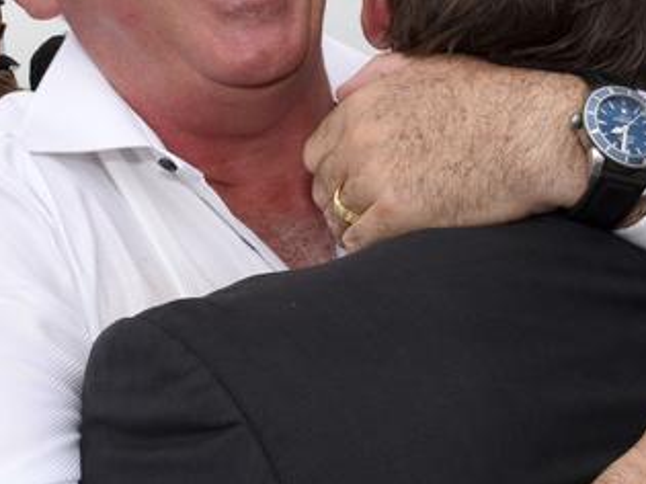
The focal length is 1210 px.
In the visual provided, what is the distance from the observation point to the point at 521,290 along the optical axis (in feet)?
3.54

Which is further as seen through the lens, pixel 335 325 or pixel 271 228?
pixel 271 228

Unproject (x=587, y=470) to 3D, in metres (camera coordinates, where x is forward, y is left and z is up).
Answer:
(1.09, -0.24, -0.20)

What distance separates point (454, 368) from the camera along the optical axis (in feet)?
3.37

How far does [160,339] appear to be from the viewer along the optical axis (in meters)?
1.04

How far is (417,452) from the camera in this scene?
39.2 inches

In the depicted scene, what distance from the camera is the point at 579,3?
123 centimetres

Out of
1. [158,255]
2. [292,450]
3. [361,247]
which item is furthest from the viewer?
[158,255]

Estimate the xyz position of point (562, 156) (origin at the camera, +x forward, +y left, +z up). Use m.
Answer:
(1.18, -0.24, 0.08)

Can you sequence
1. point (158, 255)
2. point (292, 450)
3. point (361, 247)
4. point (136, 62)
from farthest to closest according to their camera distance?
1. point (136, 62)
2. point (158, 255)
3. point (361, 247)
4. point (292, 450)

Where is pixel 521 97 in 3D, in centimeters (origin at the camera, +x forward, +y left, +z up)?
(125, -21, 15)

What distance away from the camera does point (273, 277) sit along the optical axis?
3.64ft

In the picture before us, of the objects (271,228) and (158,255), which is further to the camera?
(271,228)

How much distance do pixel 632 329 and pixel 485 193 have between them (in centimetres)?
20

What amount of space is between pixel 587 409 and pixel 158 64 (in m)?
1.18

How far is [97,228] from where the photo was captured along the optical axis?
1.68 m

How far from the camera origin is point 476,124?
1.24m

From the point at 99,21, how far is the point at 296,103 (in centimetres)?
36

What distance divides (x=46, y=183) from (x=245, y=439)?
0.81 metres

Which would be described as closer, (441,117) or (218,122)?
(441,117)

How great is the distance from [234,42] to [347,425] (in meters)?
1.12

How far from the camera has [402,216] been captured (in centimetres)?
124

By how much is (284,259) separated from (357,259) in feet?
2.97
